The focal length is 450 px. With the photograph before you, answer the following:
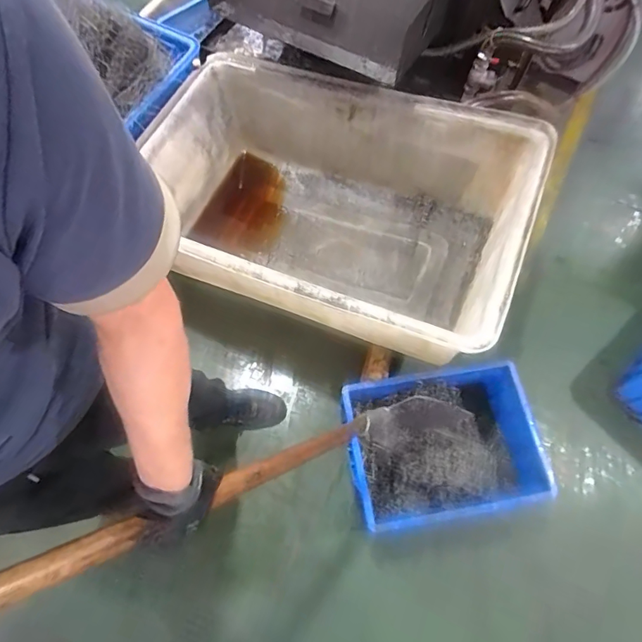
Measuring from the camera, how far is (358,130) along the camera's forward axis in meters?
1.38

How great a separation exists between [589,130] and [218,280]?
56.57 inches

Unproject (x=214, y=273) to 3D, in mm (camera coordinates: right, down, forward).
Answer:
(-309, -137, 1312)

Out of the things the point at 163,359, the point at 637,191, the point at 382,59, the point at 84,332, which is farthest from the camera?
the point at 637,191

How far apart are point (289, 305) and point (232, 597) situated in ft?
2.50

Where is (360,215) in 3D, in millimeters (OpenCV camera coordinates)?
(133, -353, 1509)

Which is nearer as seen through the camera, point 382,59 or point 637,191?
point 382,59

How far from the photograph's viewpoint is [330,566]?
114.4 cm

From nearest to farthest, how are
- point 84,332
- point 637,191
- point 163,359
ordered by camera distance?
point 163,359 < point 84,332 < point 637,191

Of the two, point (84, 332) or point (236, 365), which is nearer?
point (84, 332)

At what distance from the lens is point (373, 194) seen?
1515 millimetres

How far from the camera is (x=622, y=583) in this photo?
110.6cm

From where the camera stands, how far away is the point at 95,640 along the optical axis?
1.03m

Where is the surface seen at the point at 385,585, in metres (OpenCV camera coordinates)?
(0.159, 0.655, 1.113)

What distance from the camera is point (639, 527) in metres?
1.19

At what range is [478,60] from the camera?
4.224 ft

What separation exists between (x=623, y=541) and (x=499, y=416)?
44.1 centimetres

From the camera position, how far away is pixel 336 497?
121.3 cm

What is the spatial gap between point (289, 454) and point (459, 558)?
0.70 meters

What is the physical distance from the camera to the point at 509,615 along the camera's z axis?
1074 millimetres

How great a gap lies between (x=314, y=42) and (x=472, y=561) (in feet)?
4.61

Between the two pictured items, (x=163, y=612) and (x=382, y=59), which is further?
(x=382, y=59)

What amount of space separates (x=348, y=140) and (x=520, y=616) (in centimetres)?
137.9
